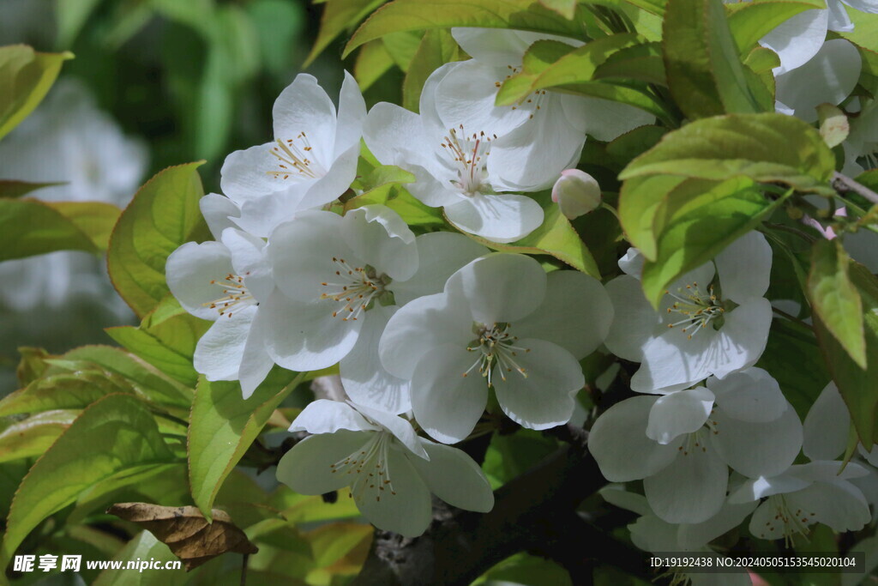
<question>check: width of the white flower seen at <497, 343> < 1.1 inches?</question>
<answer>No.</answer>
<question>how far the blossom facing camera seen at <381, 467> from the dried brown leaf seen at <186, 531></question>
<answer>Around 1.7 inches.</answer>
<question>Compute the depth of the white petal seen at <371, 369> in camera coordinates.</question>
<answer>8.7 inches or so.</answer>
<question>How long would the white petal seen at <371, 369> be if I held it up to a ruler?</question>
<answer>I'd guess 0.8 inches.</answer>
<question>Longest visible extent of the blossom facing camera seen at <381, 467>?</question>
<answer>Looks like 1.8 inches.</answer>
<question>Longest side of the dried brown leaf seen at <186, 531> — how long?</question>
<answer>1.3 inches.</answer>
